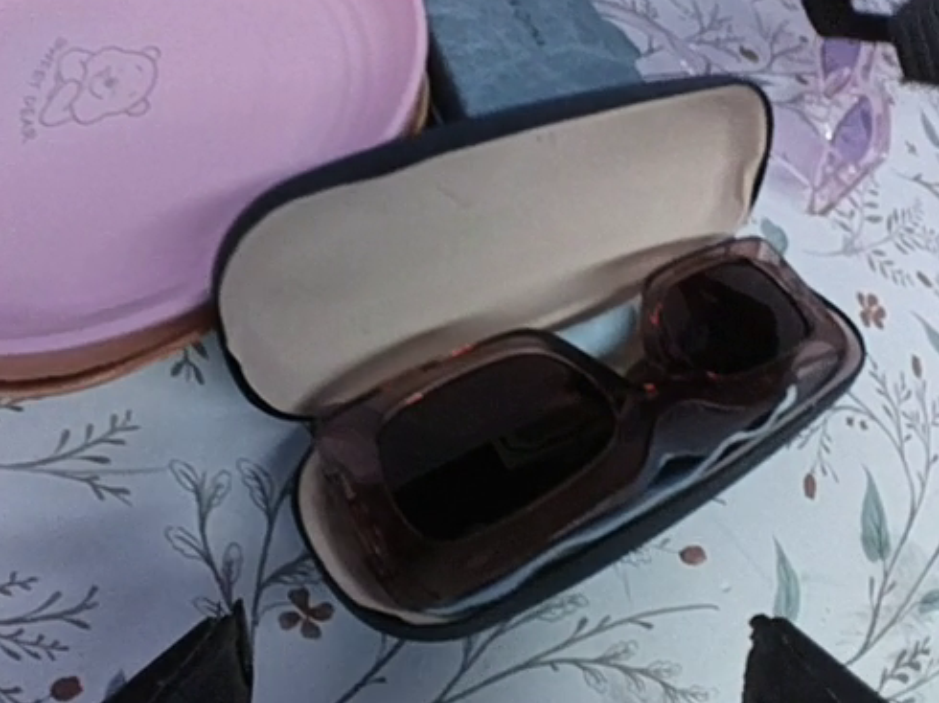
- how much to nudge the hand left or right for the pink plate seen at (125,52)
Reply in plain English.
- Around 117 mm to the left.
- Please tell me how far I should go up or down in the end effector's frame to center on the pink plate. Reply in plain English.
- Nudge it 92 mm up.
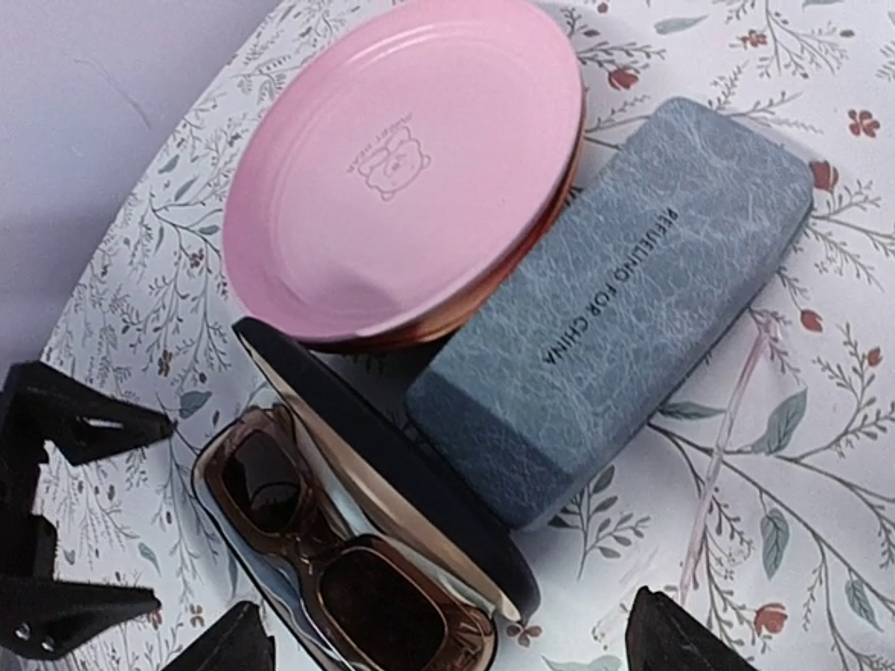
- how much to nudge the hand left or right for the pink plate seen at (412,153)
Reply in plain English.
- Around 15 mm to the left.
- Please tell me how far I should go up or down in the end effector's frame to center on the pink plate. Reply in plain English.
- Nudge it 78 mm up.
